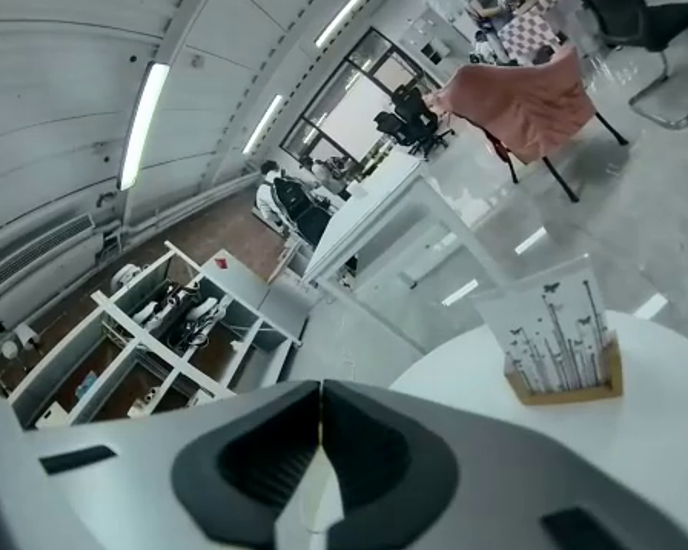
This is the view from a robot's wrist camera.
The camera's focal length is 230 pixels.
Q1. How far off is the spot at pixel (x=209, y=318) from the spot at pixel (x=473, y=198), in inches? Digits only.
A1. 86.9

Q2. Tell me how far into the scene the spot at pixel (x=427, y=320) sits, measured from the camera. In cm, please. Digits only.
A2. 114.3

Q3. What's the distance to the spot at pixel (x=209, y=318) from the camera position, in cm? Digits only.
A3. 168.0

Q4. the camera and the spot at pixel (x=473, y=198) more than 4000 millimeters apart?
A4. No

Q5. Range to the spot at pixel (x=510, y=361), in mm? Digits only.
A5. 146

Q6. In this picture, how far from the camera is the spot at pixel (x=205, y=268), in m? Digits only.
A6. 1.969

